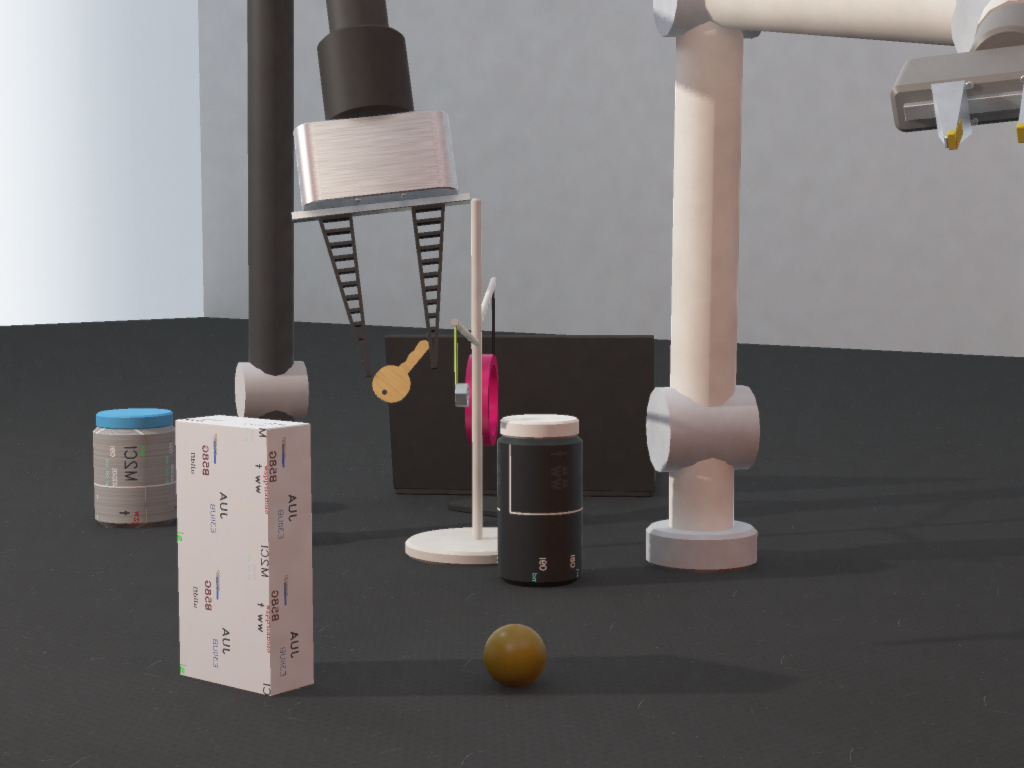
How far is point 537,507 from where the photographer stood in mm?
1473

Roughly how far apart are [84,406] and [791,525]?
1.711 meters

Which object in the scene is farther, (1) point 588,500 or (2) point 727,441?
(1) point 588,500

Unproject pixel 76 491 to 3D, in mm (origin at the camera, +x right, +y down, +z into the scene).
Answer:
(-530, 131, 2063)

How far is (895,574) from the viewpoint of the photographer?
1538 mm

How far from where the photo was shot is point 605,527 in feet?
5.884

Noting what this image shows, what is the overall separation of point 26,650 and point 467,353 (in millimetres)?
797

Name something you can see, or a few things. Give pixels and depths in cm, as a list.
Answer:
- ball (514, 655): 113.4 cm
- box (245, 552): 113.8 cm

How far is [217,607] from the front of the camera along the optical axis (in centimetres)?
115.9

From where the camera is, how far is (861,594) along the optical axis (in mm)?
1452

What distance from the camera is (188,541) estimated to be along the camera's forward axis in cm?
117.3

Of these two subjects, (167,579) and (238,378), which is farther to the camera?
(238,378)

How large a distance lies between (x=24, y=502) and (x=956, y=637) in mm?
1139

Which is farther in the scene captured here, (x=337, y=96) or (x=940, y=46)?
(x=940, y=46)

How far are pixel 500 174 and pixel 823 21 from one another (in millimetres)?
4220

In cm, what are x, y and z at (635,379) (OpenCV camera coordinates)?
(14.2, -0.5, 195.1)

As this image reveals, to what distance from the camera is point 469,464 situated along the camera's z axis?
2.007 metres

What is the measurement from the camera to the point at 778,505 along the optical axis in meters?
1.937
